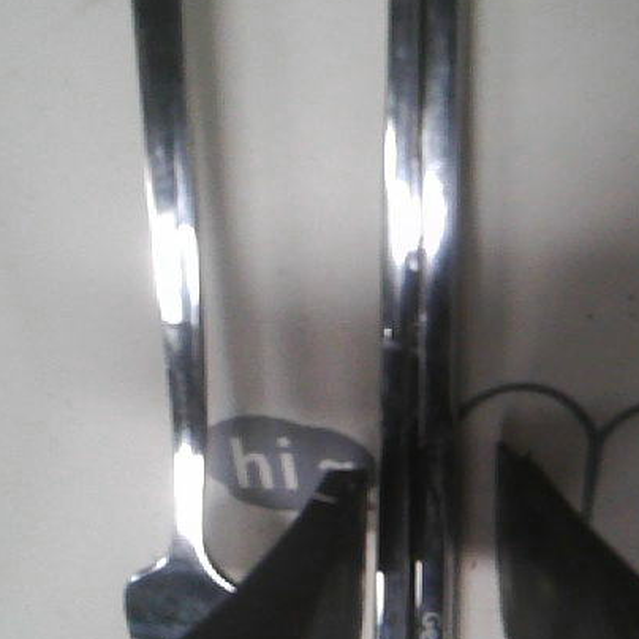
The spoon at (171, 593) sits 2 inches from the gripper's fingertips.
